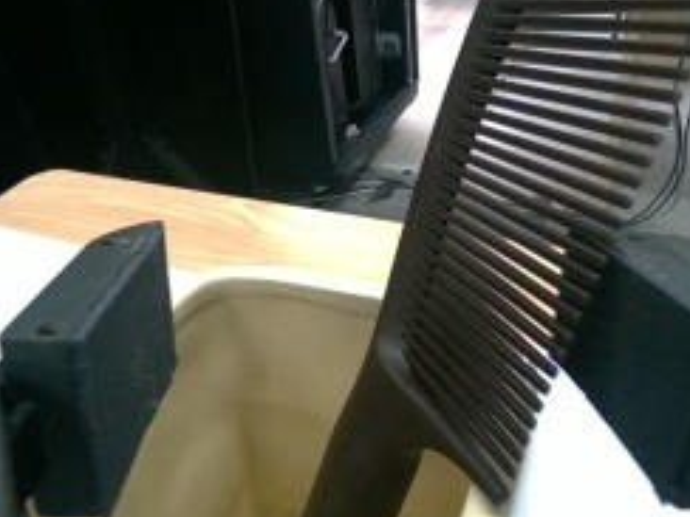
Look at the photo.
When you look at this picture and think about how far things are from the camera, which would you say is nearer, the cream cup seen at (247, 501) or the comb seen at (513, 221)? Closer: the comb
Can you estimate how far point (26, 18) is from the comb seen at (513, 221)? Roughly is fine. Straight line: 127 centimeters.
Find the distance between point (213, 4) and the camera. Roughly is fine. 115 centimeters or so.
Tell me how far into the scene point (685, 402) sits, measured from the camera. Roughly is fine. Roughly 8 centimeters from the viewpoint.
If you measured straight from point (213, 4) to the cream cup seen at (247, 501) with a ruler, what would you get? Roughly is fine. Somewhere around 113 centimeters.
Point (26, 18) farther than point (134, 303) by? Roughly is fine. Point (26, 18) is 103 centimeters farther back.
